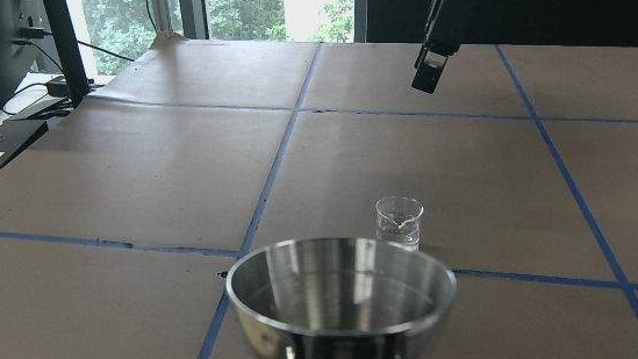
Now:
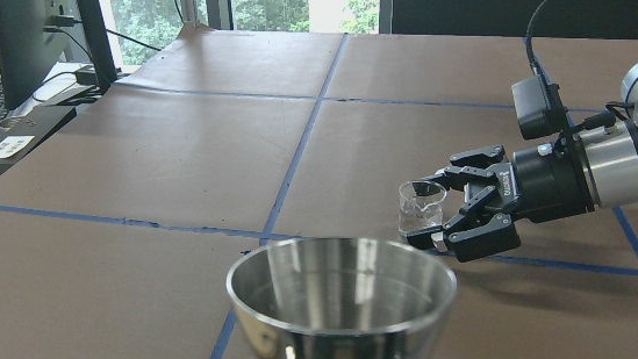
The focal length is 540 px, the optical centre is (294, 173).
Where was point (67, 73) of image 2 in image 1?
[39, 85]
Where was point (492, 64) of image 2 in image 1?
[466, 72]
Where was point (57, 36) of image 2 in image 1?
[26, 49]
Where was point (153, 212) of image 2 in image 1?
[128, 231]
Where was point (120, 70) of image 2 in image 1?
[92, 81]
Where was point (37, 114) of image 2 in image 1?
[7, 129]
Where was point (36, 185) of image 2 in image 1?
[6, 205]
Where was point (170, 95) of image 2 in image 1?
[144, 108]
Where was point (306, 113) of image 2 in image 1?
[282, 125]
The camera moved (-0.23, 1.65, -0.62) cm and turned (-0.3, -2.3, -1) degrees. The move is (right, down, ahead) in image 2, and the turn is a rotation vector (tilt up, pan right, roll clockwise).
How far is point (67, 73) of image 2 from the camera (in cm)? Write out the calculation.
In image 1: (39, 85)
Lens distortion: small
Corrected for the turn = (39, 85) rotated by (0.3, 2.3, 1) degrees = (66, 80)
Disparity in y = 80 - 73 = 7 px, too small to triangulate
Depth: about 132.2 cm
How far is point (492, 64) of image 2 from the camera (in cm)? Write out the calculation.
In image 1: (466, 72)
Lens distortion: small
Corrected for the turn = (466, 72) rotated by (0.3, 2.3, 1) degrees = (492, 71)
Disparity in y = 71 - 64 = 7 px, too small to triangulate
Depth: about 107.6 cm
